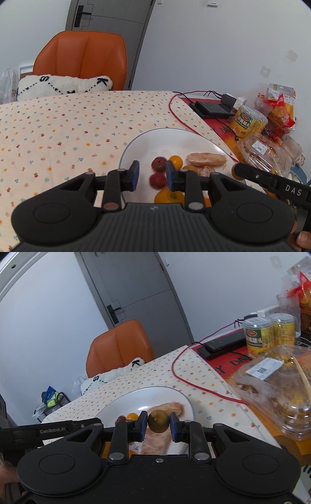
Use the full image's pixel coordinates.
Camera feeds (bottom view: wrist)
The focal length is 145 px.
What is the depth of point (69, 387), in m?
1.684
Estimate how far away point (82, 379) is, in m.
1.508
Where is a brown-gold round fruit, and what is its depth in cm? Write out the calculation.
Pixel: (158, 423)
Edges: (158, 409), (158, 433)
Size in pixels = 433 - 409 = 24 px
Actual size ≈ 2.2 cm
Distance from the camera = focal length · actual size / size in pixels = 145 · 2.2 / 24 = 13.3 cm
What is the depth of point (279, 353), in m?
0.179
